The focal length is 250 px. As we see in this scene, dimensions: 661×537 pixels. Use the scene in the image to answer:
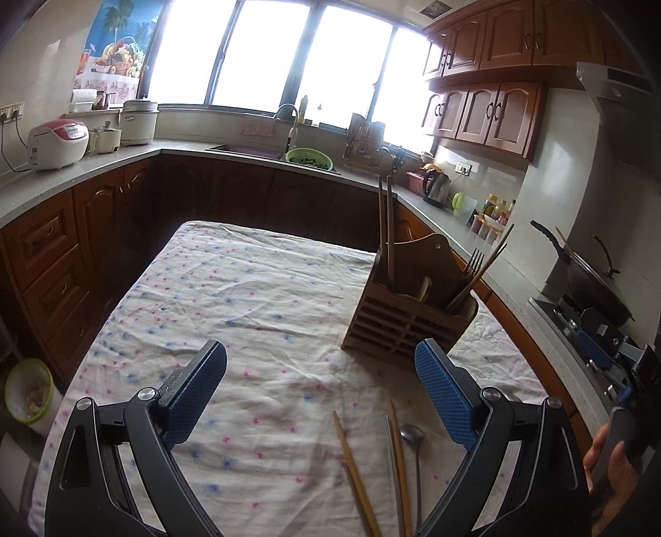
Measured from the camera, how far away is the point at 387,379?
1.039ft

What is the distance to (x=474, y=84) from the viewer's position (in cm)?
100.8

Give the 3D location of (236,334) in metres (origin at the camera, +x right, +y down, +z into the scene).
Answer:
(-0.108, 0.084, 0.320)

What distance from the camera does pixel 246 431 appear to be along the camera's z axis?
8.33 inches

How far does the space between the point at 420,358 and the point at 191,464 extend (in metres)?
0.22

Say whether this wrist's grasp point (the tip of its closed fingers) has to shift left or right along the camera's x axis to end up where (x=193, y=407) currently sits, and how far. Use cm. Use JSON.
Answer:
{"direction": "left", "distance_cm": 4.5}

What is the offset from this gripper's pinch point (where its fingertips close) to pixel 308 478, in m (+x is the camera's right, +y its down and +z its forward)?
(-0.009, 0.161, 0.052)

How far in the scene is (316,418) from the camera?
24.5cm

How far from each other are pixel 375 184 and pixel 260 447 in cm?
148.0

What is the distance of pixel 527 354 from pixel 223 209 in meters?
1.53

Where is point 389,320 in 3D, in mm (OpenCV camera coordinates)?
(90, 62, 310)

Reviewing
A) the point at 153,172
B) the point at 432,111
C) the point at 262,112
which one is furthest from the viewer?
the point at 262,112

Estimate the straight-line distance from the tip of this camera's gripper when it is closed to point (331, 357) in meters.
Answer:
0.21

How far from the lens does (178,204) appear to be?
1.33 metres

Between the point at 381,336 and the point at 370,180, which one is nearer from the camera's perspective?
the point at 381,336

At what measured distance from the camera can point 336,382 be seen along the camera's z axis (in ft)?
0.97

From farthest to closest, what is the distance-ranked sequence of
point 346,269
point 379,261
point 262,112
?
1. point 262,112
2. point 346,269
3. point 379,261

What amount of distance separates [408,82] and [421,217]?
1.49 m

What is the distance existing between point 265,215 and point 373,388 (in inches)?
50.50

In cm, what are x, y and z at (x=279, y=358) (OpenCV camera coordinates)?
(-4.9, 11.0, 30.6)

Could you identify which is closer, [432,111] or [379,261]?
[379,261]

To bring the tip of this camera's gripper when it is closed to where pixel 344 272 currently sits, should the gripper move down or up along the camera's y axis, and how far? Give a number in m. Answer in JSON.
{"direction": "up", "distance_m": 0.032}

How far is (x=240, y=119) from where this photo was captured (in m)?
1.59

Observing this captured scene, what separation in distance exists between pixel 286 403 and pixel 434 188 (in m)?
1.58

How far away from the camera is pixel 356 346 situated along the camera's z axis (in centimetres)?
34.5

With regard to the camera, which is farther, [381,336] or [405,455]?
[381,336]

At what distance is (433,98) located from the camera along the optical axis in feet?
4.94
